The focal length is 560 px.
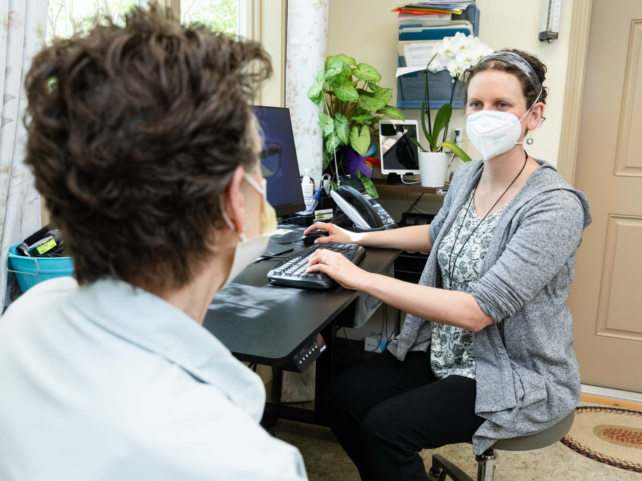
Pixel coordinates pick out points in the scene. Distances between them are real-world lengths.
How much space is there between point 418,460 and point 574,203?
29.3 inches

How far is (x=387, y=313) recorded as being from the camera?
9.70 ft

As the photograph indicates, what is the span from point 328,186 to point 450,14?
0.95 m

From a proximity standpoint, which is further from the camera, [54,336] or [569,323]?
[569,323]

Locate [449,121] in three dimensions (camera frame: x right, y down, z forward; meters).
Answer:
(0.61, -0.56, 2.66)

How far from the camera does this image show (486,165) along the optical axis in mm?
1626

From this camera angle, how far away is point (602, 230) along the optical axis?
2.73 meters

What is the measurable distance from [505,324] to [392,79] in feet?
5.85

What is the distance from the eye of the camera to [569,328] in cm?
147

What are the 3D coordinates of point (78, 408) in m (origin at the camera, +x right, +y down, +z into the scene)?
(-0.21, 0.15, 0.49)

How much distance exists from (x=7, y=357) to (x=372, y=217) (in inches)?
65.3

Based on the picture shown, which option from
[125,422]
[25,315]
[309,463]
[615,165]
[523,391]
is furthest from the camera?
[615,165]

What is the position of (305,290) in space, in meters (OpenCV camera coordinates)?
(-0.04, 0.12, 1.40)

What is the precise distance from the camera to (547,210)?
1.34 meters

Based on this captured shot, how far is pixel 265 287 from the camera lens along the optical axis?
142 cm

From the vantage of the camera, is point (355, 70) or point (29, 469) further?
point (355, 70)

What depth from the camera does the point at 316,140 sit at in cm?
249

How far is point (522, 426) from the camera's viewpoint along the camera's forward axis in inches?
53.4

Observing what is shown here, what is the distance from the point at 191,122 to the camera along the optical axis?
53 cm

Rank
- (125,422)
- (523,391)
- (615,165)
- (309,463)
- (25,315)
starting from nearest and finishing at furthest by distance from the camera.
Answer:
1. (125,422)
2. (25,315)
3. (523,391)
4. (309,463)
5. (615,165)

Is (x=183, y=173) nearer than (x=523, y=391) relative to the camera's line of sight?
Yes

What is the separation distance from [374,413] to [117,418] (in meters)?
1.02

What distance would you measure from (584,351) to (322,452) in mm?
1510
